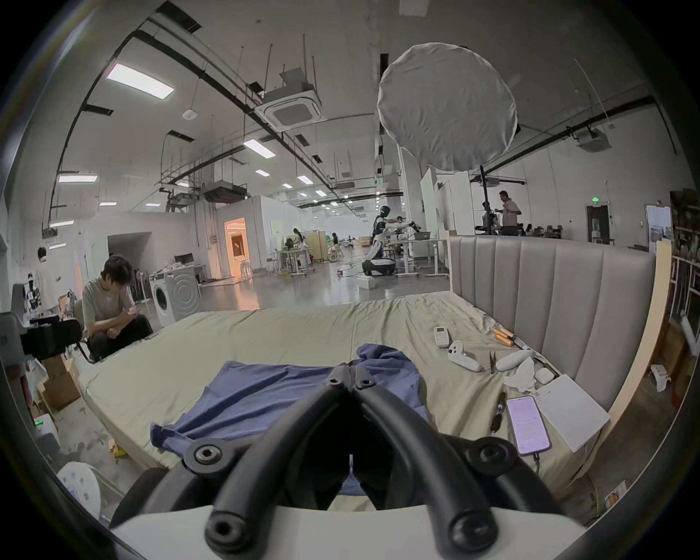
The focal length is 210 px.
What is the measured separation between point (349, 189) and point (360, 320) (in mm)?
7380

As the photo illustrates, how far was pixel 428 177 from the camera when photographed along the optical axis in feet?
12.445

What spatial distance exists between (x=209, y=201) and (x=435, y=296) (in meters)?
7.982

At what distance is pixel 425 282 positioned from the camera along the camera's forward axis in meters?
3.435

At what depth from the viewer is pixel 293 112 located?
271.6 cm

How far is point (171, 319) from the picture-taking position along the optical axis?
2.132 meters

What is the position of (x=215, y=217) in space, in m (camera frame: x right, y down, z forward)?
(-5.303, -2.453, 6.794)

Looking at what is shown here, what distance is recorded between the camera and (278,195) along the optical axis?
24.237ft

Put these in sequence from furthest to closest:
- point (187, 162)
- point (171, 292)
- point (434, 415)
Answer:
point (187, 162) → point (171, 292) → point (434, 415)

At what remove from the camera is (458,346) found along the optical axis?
0.559 meters

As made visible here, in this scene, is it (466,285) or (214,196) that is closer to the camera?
(466,285)

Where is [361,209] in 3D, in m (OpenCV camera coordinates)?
(0.404, -2.543, 7.156)

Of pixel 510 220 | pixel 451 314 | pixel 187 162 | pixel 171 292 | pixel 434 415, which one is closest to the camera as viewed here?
pixel 434 415

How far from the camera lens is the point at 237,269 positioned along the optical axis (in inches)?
278.92

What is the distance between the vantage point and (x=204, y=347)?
783 mm

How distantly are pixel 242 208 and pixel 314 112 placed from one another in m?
5.213

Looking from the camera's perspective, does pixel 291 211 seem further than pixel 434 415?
Yes

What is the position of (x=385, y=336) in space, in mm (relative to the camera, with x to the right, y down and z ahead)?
(138, 221, 784)

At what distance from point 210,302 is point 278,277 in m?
2.406

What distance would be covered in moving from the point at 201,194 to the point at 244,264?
3024 mm

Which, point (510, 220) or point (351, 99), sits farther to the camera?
point (351, 99)

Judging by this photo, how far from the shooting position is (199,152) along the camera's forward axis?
511.7 centimetres

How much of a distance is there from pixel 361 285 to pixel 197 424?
3.361m
